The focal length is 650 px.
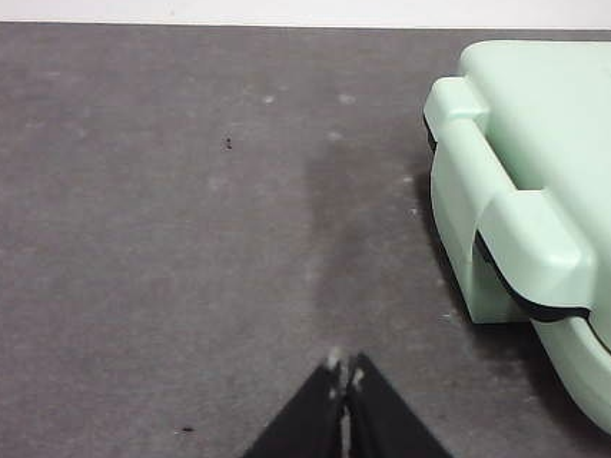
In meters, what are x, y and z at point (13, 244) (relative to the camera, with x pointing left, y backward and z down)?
(0.154, -0.356, 0.008)

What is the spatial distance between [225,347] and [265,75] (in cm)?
33.4

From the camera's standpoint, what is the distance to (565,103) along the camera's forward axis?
0.308 meters

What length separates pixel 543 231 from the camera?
234 millimetres

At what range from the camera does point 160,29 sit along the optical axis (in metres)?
0.670

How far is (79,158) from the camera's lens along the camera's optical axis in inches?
17.14

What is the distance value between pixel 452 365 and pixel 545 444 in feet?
0.166

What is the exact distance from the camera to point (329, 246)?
0.357 m

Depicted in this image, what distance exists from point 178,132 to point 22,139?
10.2cm

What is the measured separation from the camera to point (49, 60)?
1.919 ft

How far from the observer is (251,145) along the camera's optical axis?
0.457m

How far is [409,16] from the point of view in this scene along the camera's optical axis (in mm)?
697

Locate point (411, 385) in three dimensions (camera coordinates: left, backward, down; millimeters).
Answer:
(-45, -275, 67)

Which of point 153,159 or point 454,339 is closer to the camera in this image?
point 454,339

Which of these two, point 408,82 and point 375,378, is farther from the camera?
point 408,82

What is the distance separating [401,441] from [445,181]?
249mm

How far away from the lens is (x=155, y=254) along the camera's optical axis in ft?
1.148

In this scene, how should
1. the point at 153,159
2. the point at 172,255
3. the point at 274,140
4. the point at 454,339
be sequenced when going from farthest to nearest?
the point at 274,140 → the point at 153,159 → the point at 172,255 → the point at 454,339

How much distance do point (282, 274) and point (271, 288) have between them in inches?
0.52

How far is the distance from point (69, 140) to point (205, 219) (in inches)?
5.53

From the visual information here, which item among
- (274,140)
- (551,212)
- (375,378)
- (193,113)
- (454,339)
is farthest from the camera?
(193,113)

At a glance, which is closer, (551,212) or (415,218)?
(551,212)

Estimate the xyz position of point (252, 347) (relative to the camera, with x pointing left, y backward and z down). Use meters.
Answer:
(0.024, -0.293, 0.053)
